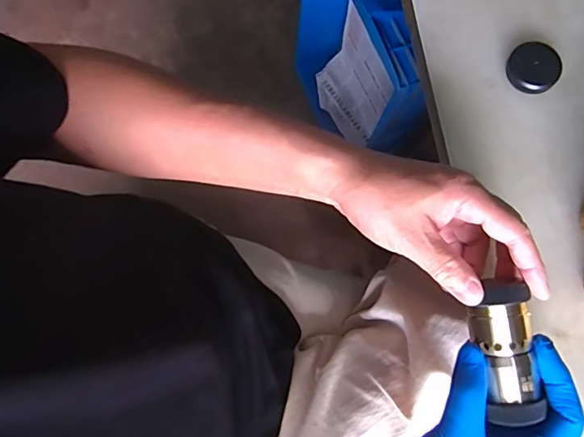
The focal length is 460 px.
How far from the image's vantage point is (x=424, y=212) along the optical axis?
281 millimetres

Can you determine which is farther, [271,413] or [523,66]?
[271,413]

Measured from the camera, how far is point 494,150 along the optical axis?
1.245 feet

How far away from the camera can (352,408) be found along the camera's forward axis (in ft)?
1.385

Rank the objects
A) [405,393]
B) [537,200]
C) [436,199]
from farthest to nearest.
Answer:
1. [405,393]
2. [537,200]
3. [436,199]

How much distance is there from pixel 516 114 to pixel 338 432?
0.321m

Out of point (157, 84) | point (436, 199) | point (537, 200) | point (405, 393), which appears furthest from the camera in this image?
point (405, 393)

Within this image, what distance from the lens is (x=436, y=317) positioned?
0.415 metres

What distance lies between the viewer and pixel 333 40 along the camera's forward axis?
109.3 cm

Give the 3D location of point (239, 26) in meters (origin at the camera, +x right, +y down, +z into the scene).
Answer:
(-0.150, -0.554, 1.311)

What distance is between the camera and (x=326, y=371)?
44.0cm

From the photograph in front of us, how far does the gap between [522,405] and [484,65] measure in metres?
0.276

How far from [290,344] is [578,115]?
0.350 m

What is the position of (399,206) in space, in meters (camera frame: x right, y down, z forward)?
(0.066, -0.008, 0.278)

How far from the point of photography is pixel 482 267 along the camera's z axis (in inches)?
13.13

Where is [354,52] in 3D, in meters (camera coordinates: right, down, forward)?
(0.147, -0.392, 1.049)

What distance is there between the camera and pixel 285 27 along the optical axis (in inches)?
51.33

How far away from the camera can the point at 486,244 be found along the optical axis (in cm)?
33.3

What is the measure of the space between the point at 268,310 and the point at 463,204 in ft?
0.813

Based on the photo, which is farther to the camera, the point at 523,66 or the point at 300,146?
the point at 523,66

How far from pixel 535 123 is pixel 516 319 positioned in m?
0.183

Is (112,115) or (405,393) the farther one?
(405,393)

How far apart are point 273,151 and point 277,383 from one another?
24.5 cm
